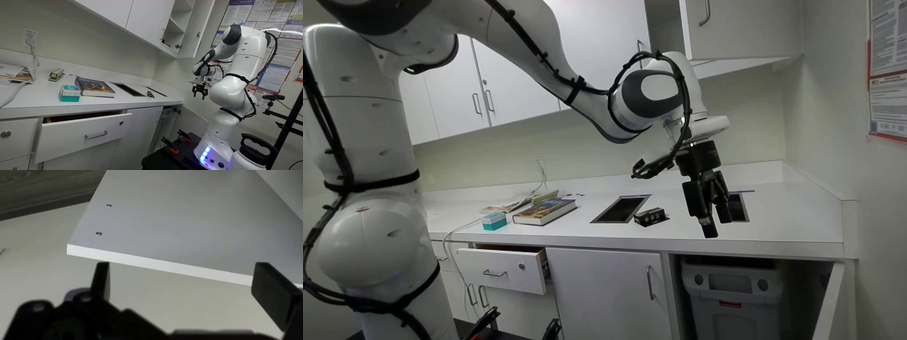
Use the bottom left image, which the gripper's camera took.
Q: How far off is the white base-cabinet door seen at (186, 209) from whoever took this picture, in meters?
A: 0.561 m
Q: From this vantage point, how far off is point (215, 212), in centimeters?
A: 58.2 cm
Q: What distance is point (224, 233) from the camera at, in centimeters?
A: 50.9 cm
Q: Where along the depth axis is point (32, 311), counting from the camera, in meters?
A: 0.101 m
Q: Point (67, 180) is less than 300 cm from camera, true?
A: yep
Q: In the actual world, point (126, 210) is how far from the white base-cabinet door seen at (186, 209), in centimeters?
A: 13.8 cm
